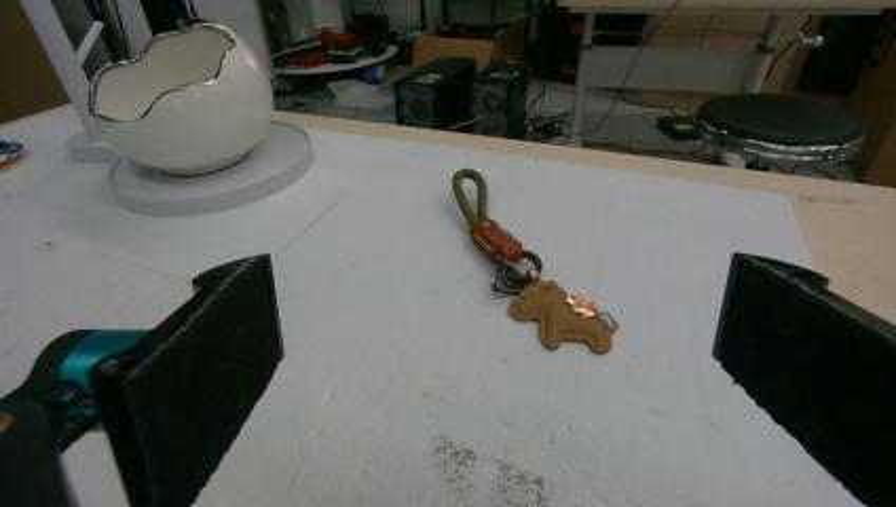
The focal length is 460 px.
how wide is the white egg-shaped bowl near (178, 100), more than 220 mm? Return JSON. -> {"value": false}
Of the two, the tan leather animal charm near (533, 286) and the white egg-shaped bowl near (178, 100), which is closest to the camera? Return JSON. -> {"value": "tan leather animal charm"}
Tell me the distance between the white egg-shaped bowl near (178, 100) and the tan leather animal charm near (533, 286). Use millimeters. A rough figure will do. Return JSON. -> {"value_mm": 274}
